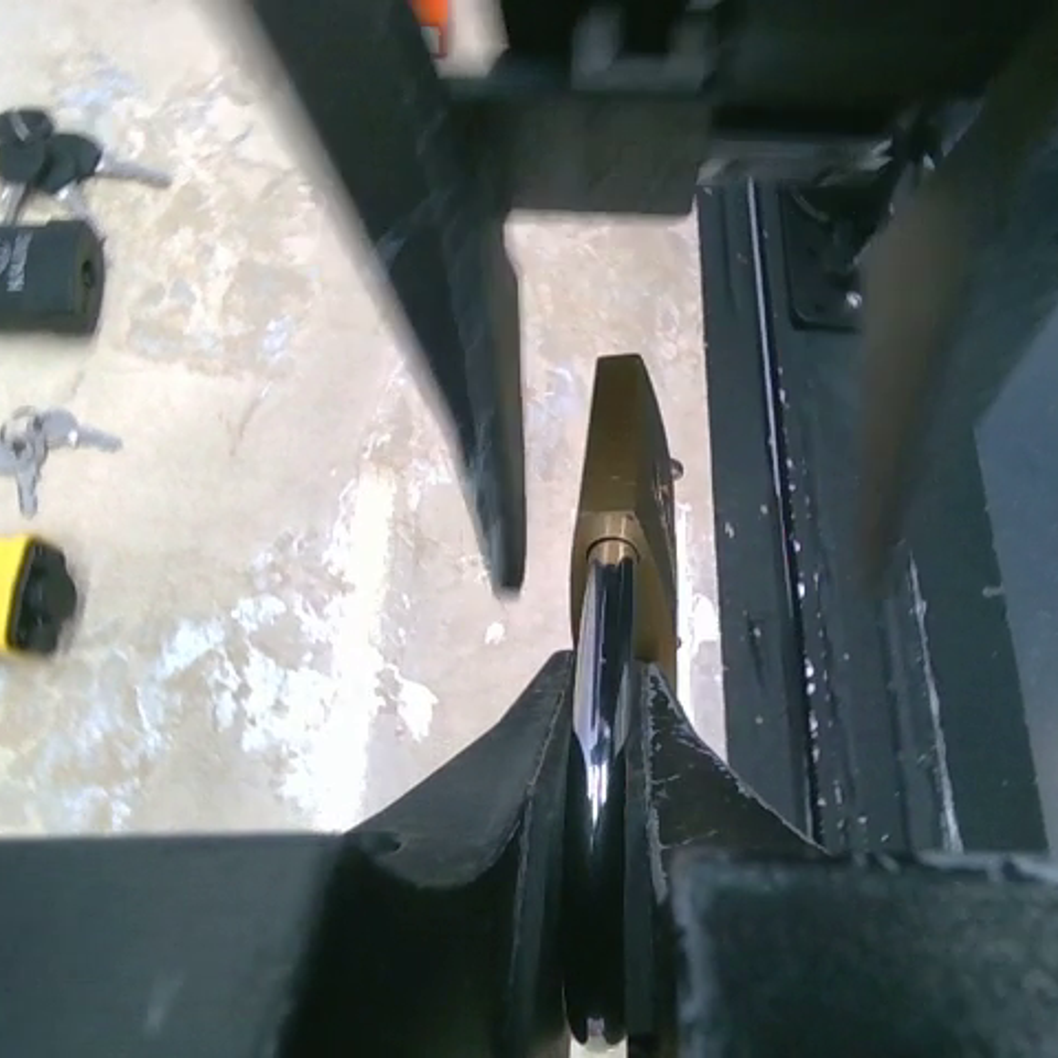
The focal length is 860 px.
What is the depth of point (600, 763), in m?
0.097
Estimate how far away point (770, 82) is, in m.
0.126
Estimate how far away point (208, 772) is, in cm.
35.0
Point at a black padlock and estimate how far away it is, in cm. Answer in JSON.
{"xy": [31, 281], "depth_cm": 39.4}
